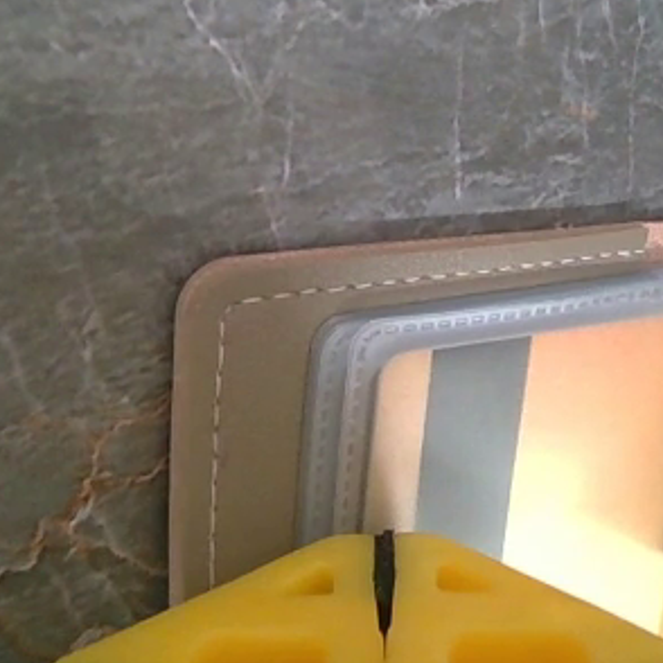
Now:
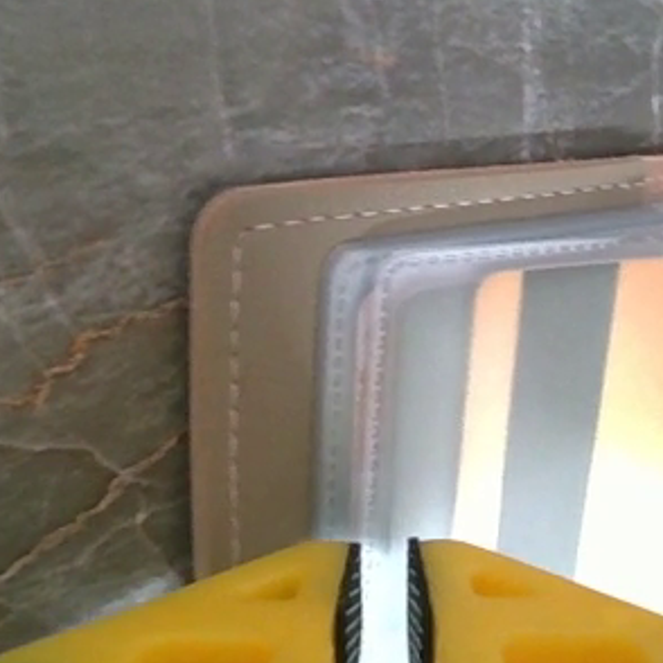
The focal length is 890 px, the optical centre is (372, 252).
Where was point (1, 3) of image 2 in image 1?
[301, 58]
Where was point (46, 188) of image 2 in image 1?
[313, 221]
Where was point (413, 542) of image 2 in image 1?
moved
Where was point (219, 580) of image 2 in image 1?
on the gripper
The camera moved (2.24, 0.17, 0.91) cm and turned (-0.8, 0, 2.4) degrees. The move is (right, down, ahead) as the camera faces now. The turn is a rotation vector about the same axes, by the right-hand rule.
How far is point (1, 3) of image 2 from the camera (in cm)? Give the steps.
In image 1: (301, 58)
Lens distortion: small
Without the rotation = (301, 58) rotated by (0.8, 0, -2.4) degrees = (292, 48)
Shift in x = 292 - 1 = 291 px
Pixels from centre = 292 - 372 = -80 px
Depth = (focal length * move right - pixels from centre * move ahead) / shift = (890 * 2.24 - (-80) * 0.91) / 291 = (1993.6 - (-72.8)) / 291 = 2066.4 / 291 = 7.1 cm
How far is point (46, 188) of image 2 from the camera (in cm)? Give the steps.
In image 1: (313, 221)
Lens distortion: small
Without the rotation = (313, 221) rotated by (0.8, 0, -2.4) degrees = (311, 211)
Shift in x = 311 - 46 = 265 px
Pixels from centre = 311 - 372 = -61 px
Depth = (focal length * move right - pixels from centre * move ahead) / shift = (890 * 2.24 - (-61) * 0.91) / 265 = (1993.6 - (-55.51)) / 265 = 2049.11 / 265 = 7.7 cm
